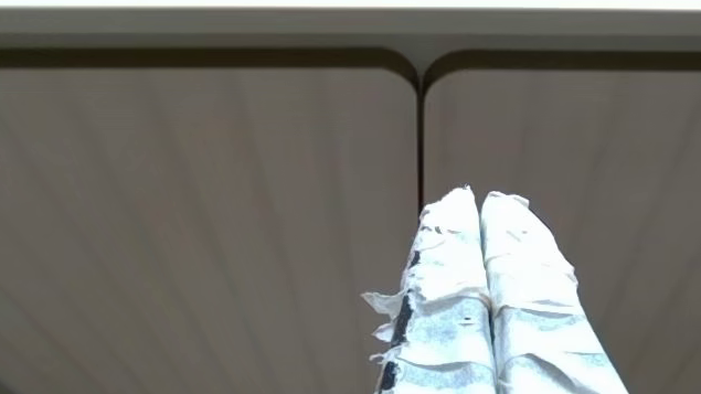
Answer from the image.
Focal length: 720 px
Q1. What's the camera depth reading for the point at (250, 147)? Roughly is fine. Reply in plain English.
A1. 42 centimeters, roughly.

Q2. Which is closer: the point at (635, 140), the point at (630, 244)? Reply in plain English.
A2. The point at (635, 140).

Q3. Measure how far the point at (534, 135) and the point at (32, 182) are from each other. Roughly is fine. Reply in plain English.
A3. roughly 30 centimeters

